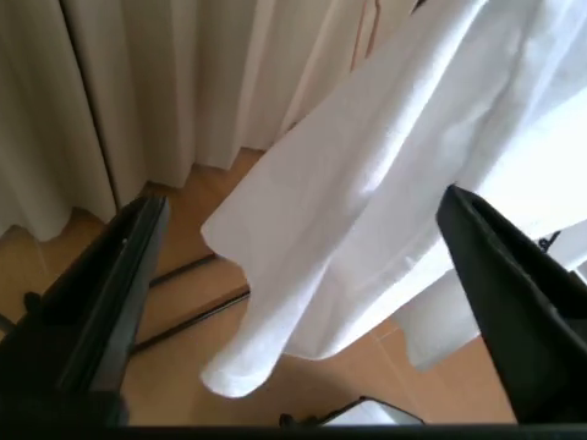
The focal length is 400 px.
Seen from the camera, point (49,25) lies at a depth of 69.0 centimeters.
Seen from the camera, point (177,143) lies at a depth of 113.9 centimeters.
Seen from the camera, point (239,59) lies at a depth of 99.3 centimeters.
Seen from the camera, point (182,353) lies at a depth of 114.2 centimeters.
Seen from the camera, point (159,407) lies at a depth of 106.0 centimeters.
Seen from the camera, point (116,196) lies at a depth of 119.5 centimeters.
